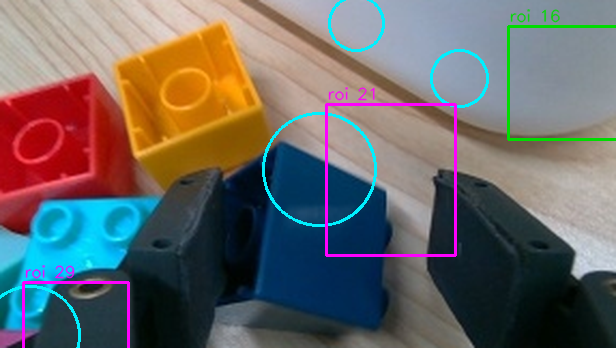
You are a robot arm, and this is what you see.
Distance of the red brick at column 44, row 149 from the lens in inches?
I'd say 5 inches.
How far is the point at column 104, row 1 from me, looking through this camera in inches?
The point at column 104, row 1 sits about 7 inches away.
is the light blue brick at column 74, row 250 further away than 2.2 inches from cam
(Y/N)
Y.
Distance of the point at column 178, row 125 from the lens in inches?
I'd estimate 5 inches.
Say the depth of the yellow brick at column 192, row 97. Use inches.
The depth is 5 inches.
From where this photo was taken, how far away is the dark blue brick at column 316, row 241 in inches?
Roughly 4 inches.
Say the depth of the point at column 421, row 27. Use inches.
I'd estimate 4 inches.
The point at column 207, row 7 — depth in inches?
Estimated at 6 inches.
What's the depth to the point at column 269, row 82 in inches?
The depth is 6 inches.
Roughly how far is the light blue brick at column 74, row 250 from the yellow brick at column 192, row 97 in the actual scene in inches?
Looks like 2 inches.
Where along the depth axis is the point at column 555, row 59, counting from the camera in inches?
3 inches.
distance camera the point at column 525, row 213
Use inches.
3 inches from the camera.
